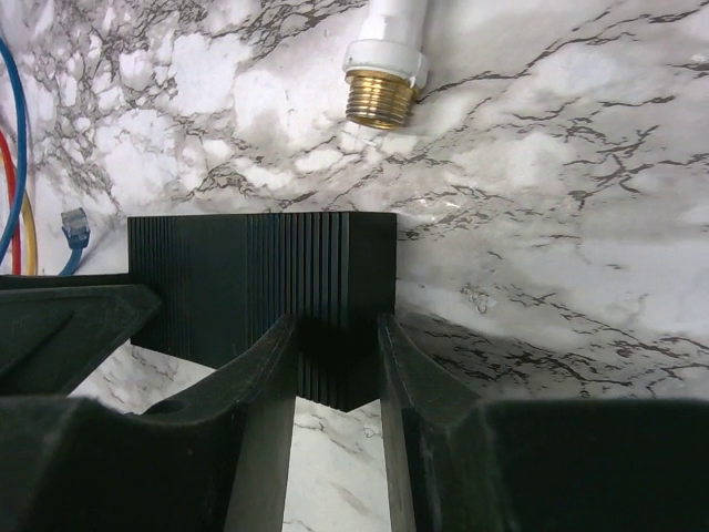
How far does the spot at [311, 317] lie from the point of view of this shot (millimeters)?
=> about 147 mm
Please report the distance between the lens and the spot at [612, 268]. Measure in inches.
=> about 4.7 in
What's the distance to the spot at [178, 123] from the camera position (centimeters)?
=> about 23.3 cm
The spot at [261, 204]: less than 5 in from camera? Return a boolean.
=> false
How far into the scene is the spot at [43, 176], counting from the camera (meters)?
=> about 0.343 m
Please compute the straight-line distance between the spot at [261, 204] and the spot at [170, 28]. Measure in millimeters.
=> about 122 mm
